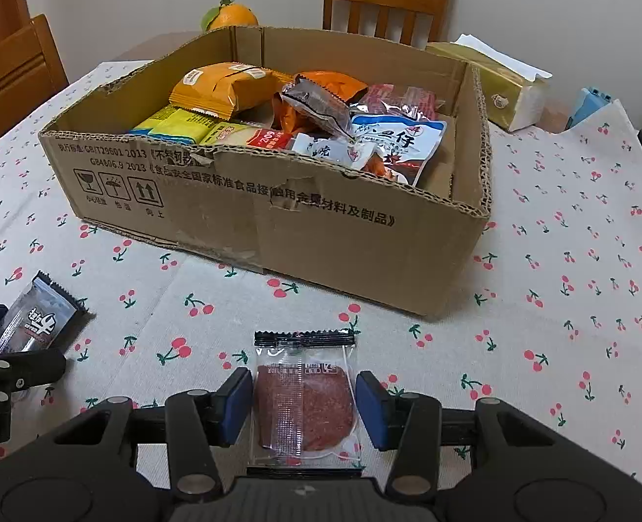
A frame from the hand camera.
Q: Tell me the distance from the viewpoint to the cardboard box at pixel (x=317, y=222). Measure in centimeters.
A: 15.8 centimeters
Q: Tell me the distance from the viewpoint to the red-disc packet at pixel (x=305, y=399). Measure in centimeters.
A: 13.8 centimeters
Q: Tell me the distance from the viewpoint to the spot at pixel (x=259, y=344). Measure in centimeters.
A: 16.6 centimeters
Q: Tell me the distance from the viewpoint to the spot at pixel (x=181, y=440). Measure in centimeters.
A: 6.6 centimeters
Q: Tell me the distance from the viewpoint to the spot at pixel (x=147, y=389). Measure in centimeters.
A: 15.4 centimeters
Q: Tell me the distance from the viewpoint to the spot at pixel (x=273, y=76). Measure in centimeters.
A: 26.9 centimeters
